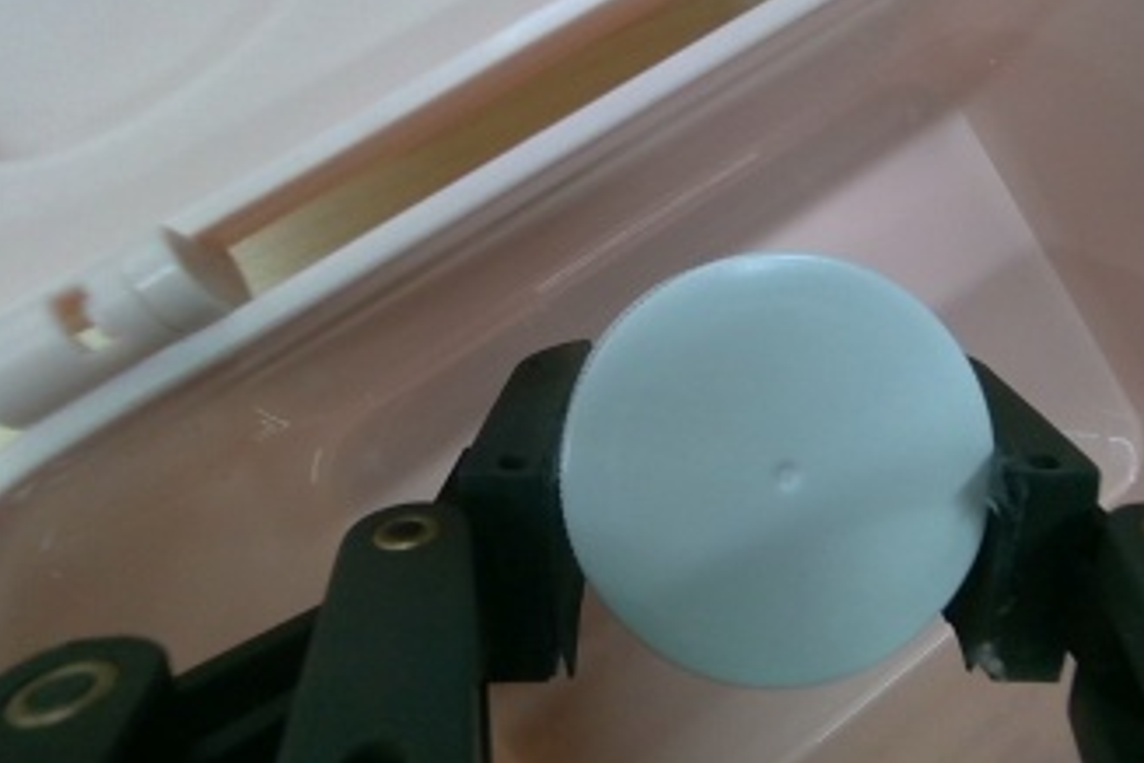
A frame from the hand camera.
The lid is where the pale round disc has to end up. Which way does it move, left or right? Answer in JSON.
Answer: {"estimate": "left"}
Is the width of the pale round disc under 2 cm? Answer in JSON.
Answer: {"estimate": false}
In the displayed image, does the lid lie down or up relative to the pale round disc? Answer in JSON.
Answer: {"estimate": "up"}
